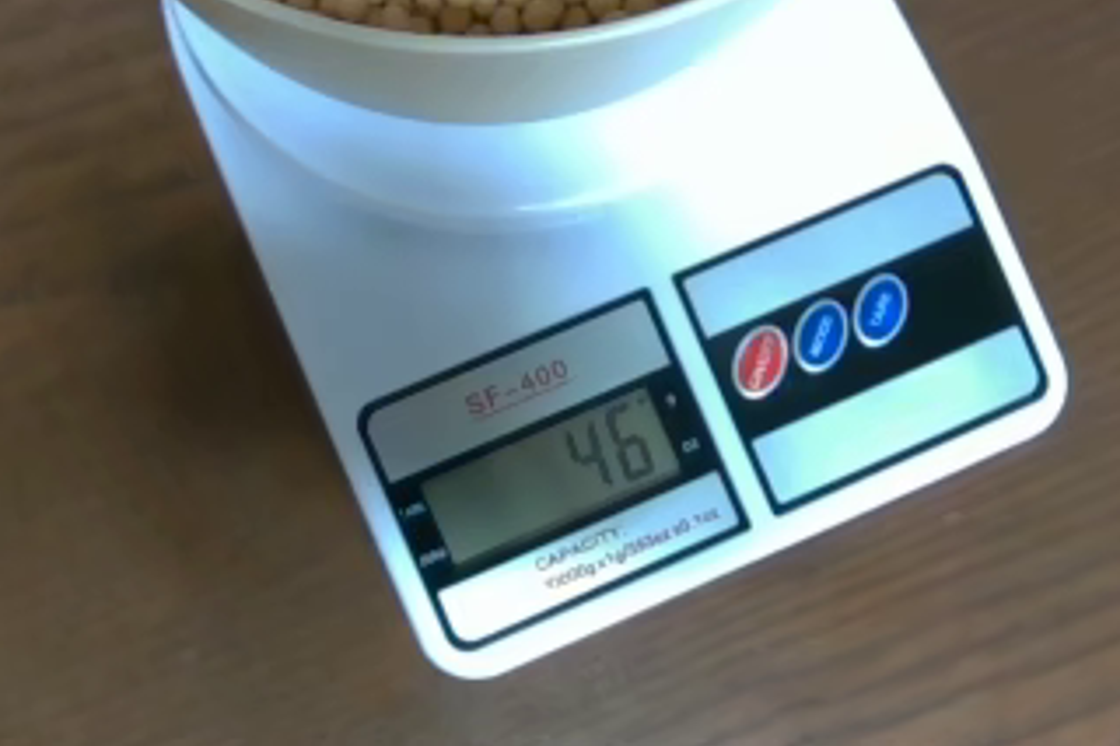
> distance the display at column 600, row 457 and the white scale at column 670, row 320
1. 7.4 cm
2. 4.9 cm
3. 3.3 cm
3
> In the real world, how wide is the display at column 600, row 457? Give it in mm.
19 mm
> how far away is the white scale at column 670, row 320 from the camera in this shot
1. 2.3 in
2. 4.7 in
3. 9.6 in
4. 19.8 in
3
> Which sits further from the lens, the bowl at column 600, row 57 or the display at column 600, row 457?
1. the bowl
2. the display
2
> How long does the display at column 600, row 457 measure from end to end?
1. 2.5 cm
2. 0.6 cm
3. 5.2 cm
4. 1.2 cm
3
